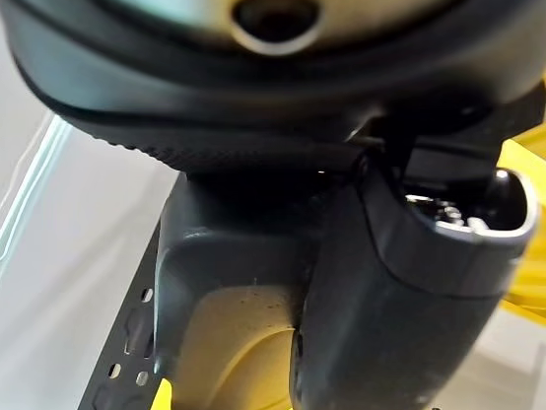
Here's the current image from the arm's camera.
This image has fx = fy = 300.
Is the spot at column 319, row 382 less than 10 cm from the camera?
yep
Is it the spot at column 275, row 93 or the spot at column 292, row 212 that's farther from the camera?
the spot at column 292, row 212
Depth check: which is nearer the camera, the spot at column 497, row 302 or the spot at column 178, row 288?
the spot at column 497, row 302
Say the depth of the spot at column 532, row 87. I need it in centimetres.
5.6 cm
